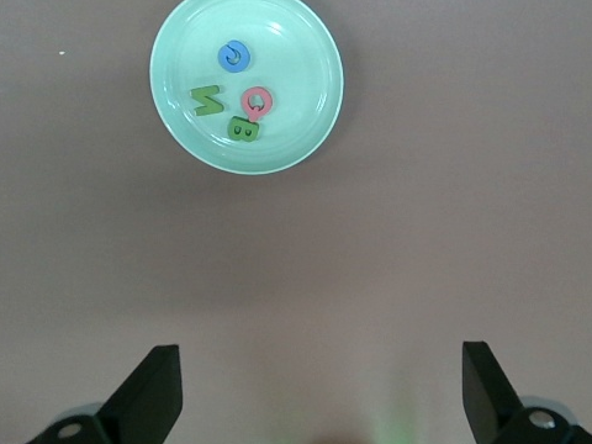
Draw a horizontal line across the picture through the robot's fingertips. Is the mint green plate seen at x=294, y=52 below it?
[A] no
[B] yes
A

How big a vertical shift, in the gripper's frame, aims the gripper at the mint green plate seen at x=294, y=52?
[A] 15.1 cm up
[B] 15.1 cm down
A

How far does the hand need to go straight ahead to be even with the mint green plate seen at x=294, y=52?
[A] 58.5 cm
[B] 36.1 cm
B

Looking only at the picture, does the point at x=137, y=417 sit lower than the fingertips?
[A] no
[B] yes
B

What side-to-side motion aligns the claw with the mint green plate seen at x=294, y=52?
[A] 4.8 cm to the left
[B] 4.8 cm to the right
A

